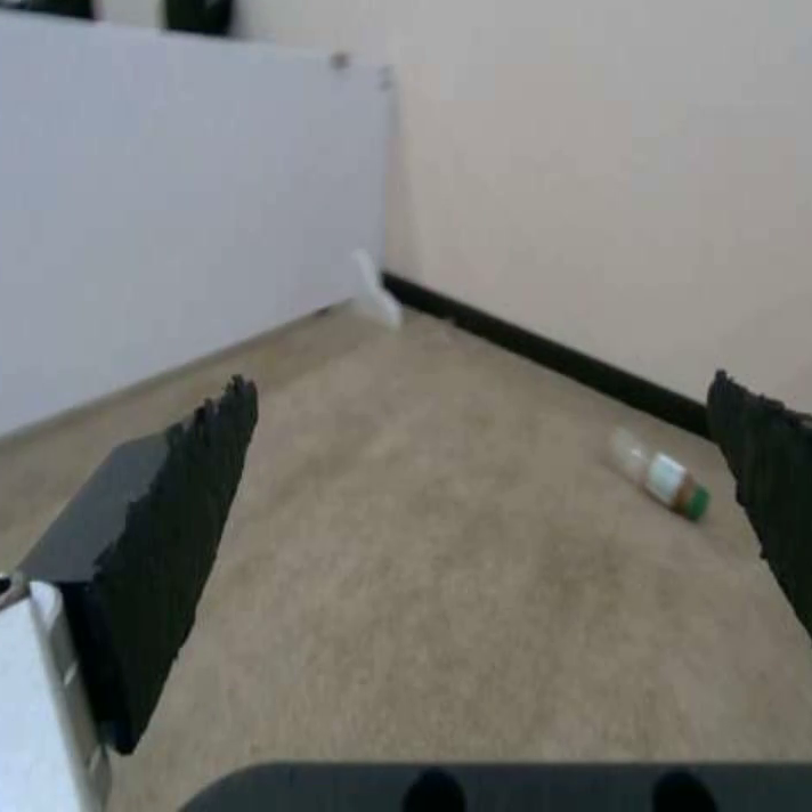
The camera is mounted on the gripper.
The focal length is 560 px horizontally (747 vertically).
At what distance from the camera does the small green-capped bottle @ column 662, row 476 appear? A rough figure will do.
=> It's roughly 87 centimeters from the lens.
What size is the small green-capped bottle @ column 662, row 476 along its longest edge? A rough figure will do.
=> Looks like 19 centimeters.
